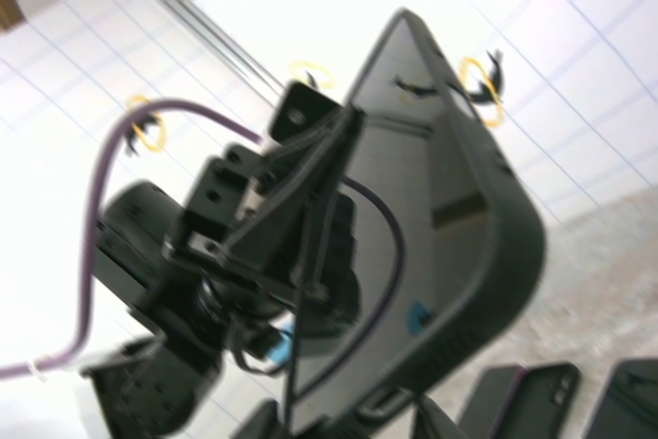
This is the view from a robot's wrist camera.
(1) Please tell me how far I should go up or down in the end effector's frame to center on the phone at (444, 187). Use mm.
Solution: up: 51mm
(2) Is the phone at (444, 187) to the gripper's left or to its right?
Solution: right
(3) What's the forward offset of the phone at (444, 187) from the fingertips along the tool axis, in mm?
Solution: 8mm
